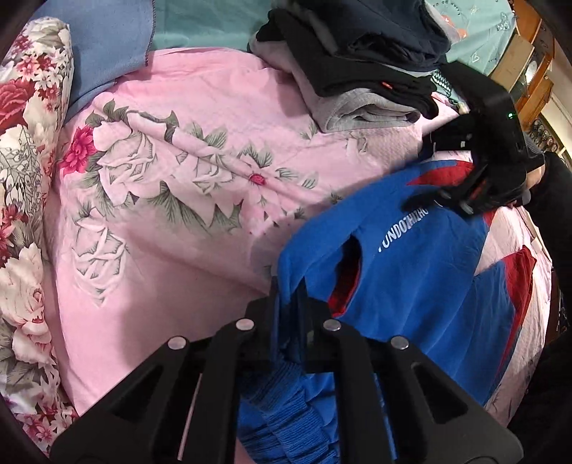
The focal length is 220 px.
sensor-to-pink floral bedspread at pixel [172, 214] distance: 14 cm
